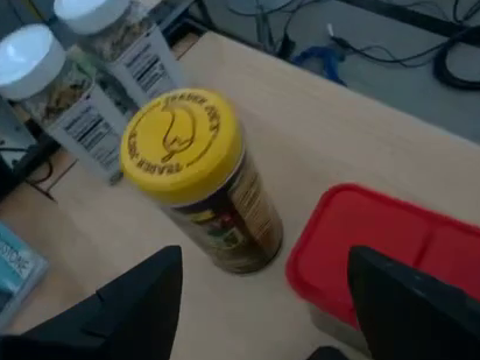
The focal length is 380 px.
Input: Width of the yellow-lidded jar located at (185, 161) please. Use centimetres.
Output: 4.3
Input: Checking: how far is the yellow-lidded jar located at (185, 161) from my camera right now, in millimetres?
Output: 136
